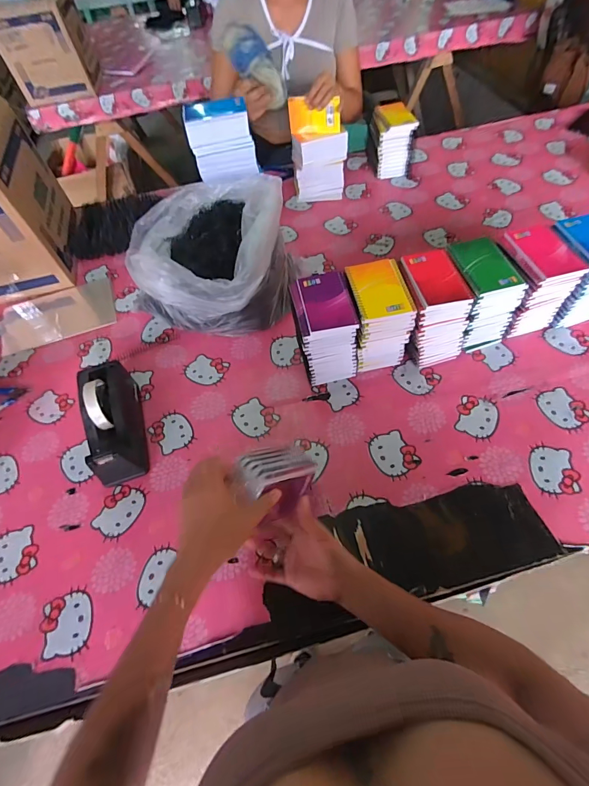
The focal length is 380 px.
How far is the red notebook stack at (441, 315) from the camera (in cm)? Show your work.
Edge pixels: (432, 249), (449, 360)
Actual span ~ 20.9 cm
Apparent span = sqrt((449 - 432)**2 + (360 - 249)**2) = 112 px
Depth = focal length * actual span / apparent span = 380 * 20.9 / 112 = 70.9 cm
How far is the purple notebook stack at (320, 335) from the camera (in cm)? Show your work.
Edge pixels: (315, 275), (341, 380)
Actual span ~ 20.0 cm
Apparent span = sqrt((341 - 315)**2 + (380 - 275)**2) = 108 px
Depth = focal length * actual span / apparent span = 380 * 20.0 / 108 = 70.4 cm
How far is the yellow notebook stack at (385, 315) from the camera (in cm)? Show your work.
Edge pixels: (377, 260), (390, 368)
Actual span ~ 20.0 cm
Apparent span = sqrt((390 - 377)**2 + (368 - 260)**2) = 109 px
Depth = focal length * actual span / apparent span = 380 * 20.0 / 109 = 69.7 cm
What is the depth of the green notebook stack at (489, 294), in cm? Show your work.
Edge pixels: (485, 237), (485, 346)
Actual span ~ 20.6 cm
Apparent span = 346 - 237 = 109 px
Depth = focal length * actual span / apparent span = 380 * 20.6 / 109 = 71.8 cm
